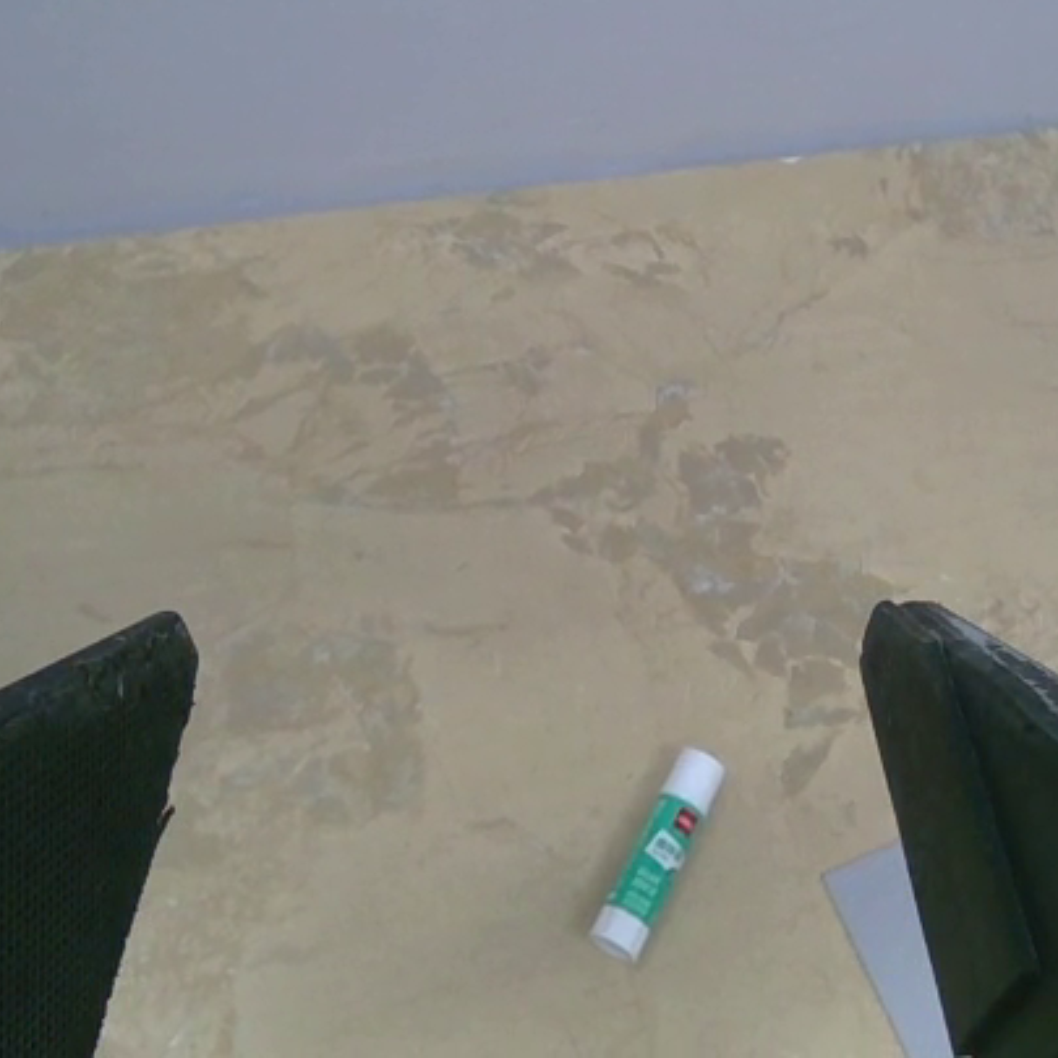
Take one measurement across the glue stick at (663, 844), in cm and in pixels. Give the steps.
Physical span ~ 8.2 cm
Edge pixels: (609, 954), (708, 755)
Apparent span = sqrt((708 - 609)**2 + (954 - 755)**2) = 222 px
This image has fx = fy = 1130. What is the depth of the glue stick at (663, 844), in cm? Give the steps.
Distance = focal length * physical span / apparent span = 1130 * 8.2 / 222 = 41.7 cm
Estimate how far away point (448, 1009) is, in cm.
39.4
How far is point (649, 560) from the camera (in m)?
0.51
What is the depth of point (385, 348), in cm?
53.2
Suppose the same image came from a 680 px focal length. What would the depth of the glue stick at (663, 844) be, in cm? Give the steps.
Distance = focal length * physical span / apparent span = 680 * 8.2 / 222 = 25.1 cm
